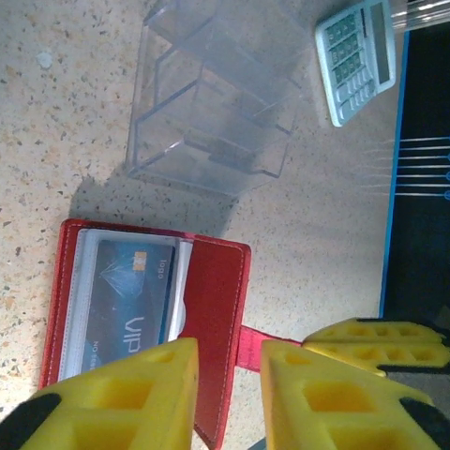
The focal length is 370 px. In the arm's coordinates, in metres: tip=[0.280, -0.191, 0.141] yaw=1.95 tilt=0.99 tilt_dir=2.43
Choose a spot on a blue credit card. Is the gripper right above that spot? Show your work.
Blue credit card: at (133, 271)
Where the gripper would land: (8, 284)
Error right in the picture ≈ 0.063 m
Error up in the picture ≈ -0.002 m
Picture right, in the arm's axes = (cos(yaw), sin(yaw)) = (cos(1.95), sin(1.95)) = (-0.370, 0.929)
Picture up, in the arm's axes = (-sin(yaw), cos(yaw)) = (-0.929, -0.370)
Move = error right × picture right + error up × picture up = 0.063 × (-0.370, 0.929) + (-0.002) × (-0.929, -0.370) = (-0.021, 0.059) m
Target = tip + move = (0.280, -0.191) + (-0.021, 0.059) = (0.259, -0.132) m
Distance to move = √((-0.021)² + 0.059²) = 0.063 m
Lined up (within 0.02 m)? 0.063 ≥ 0.02, so no
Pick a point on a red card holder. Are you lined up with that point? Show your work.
Red card holder: at (218, 266)
Where the gripper would land: (8, 284)
Error right in the picture ≈ 0.086 m
Error up in the picture ≈ 0.002 m
Picture right, in the arm's axes = (cos(yaw), sin(yaw)) = (cos(1.95), sin(1.95)) = (-0.370, 0.929)
Picture up, in the arm's axes = (-sin(yaw), cos(yaw)) = (-0.929, -0.370)
Move = error right × picture right + error up × picture up = 0.086 × (-0.370, 0.929) + 0.002 × (-0.929, -0.370) = (-0.034, 0.079) m
Target = tip + move = (0.280, -0.191) + (-0.034, 0.079) = (0.246, -0.112) m
Distance to move = √((-0.034)² + 0.079²) = 0.086 m
Lined up (within 0.02 m)? 0.086 ≥ 0.02, so no
